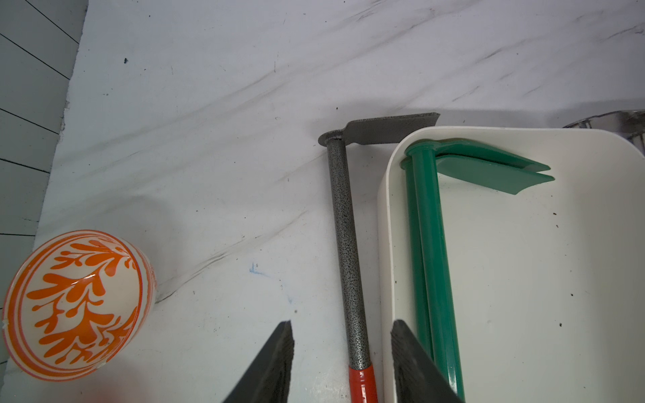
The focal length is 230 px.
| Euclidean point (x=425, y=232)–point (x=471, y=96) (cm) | 20.5 |
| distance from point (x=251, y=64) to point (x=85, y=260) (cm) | 27.4 |
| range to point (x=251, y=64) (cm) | 29.9 |
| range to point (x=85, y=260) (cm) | 22.2 |
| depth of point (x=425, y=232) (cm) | 21.5 |
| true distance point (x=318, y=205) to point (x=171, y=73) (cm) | 25.2 |
